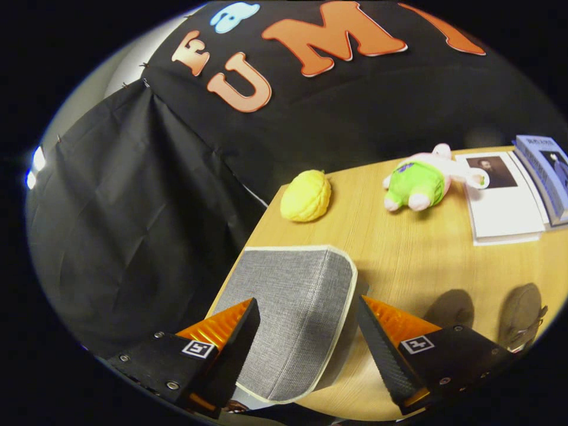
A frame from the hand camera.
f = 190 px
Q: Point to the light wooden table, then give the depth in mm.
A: <426, 260>, 290 mm
